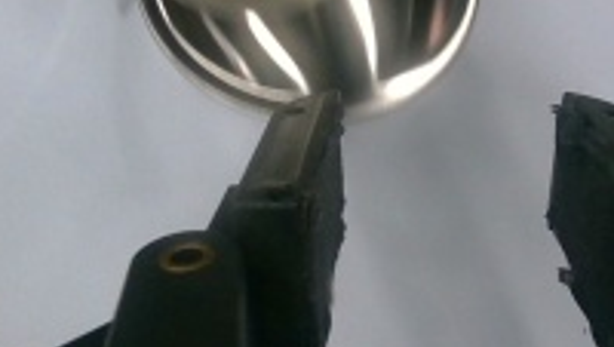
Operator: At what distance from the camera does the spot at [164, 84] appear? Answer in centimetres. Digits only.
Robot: 27.0
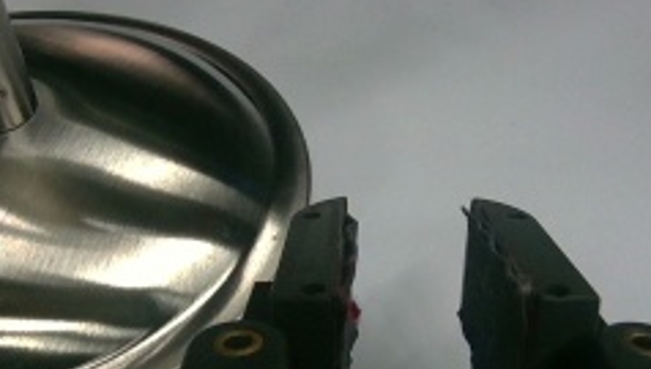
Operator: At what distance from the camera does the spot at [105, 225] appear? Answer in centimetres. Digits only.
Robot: 14.3
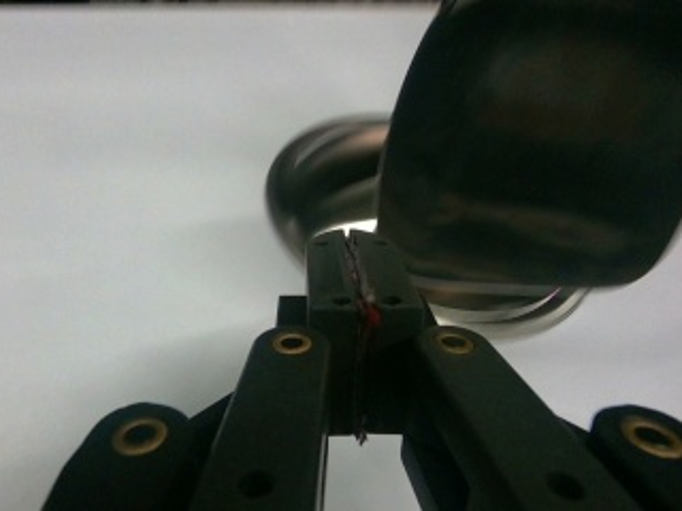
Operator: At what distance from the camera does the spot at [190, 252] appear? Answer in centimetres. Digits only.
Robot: 17.2
